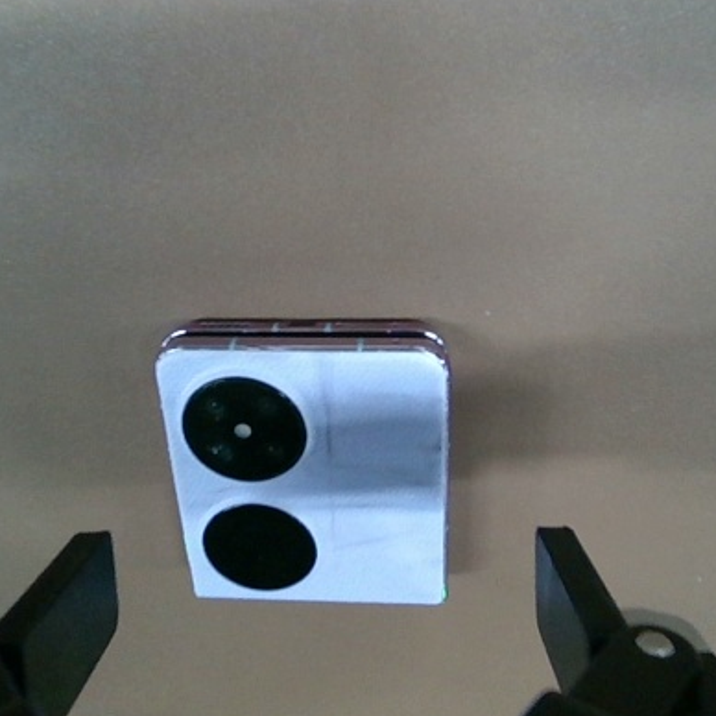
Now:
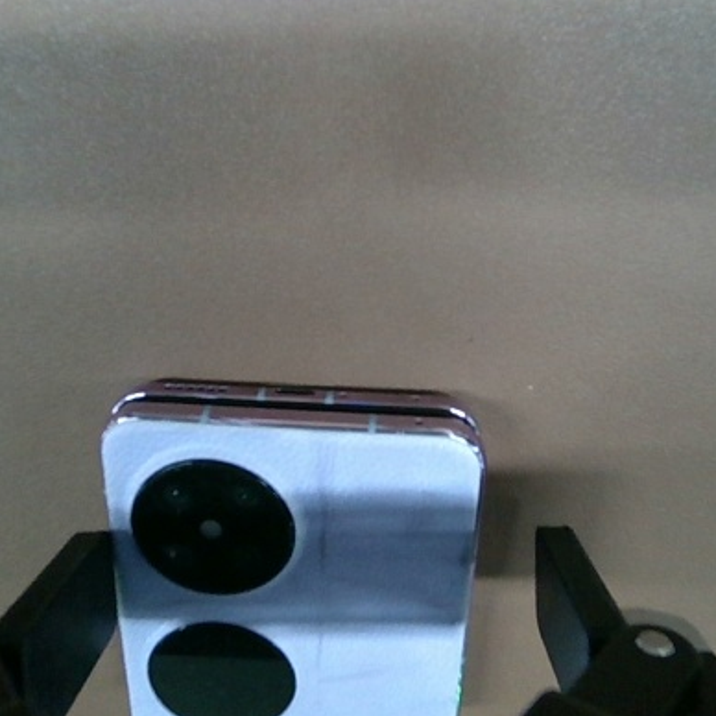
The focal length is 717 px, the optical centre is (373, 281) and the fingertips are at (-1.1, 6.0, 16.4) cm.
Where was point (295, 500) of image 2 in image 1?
[305, 406]
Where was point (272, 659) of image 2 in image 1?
[297, 532]
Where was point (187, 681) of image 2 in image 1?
[234, 551]
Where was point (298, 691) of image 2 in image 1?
[318, 556]
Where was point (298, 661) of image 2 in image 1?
[317, 533]
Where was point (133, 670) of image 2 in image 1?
[192, 545]
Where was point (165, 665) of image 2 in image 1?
[215, 539]
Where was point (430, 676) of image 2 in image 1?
[420, 541]
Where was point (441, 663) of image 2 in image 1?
[428, 530]
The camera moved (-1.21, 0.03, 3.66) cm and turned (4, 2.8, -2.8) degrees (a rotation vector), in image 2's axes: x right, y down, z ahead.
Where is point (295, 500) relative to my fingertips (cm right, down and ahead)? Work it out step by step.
In image 1: (305, 406)
Lens distortion: small
With the camera's turn undone = (305, 406) rotated by (-4, -2.8, 2.8) degrees = (261, 455)
Disparity in y = 455 − 500 = -45 px
Pixels from centre = 455 − 281 = 174 px
Depth = (focal length × move down − pixels from centre × move ahead) / disparity = (717 × 0.03 − 174 × 3.66) / (-45) = (21.51 − 636.84) / (-45) = -615.33 / (-45) = 13.7 cm
Right of the camera = (x − centre x) × depth / focal length = (295 − 373) × 13.7 / 717 = -1.5 cm
Down from the camera = (y − centre y) × depth / focal length = (500 − 281) × 13.7 / 717 = 4.2 cm
From the fingertips = (right, down, depth) − fingertips = (-1.5, 4.2, 13.7) − (-1.1, 6.0, 16.4) = (-0.4, -1.8, -2.7) cm
Is that point where the fingertips would close? no
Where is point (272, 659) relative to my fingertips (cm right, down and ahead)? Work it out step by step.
In image 1: (297, 532)
Lens distortion: small
With the camera's turn undone = (297, 532) rotated by (-4, -2.8, 2.8) degrees = (245, 587)
Disparity in y = 587 − 659 = -72 px
Pixels from centre = 587 − 281 = 306 px
Depth = (focal length × move down − pixels from centre × move ahead) / disparity = (717 × 0.03 − 306 × 3.66) / (-72) = (21.51 − 1119.96) / (-72) = -1098.45 / (-72) = 15.3 cm
Right of the camera = (x − centre x) × depth / focal length = (272 − 373) × 15.3 / 717 = -2.2 cm
Down from the camera = (y − centre y) × depth / focal length = (659 − 281) × 15.3 / 717 = 8.1 cm
From the fingertips = (right, down, depth) − fingertips = (-2.2, 8.1, 15.3) − (-1.1, 6.0, 16.4) = (-1.1, 2.1, -1.1) cm
Is that point where the fingertips would close? no
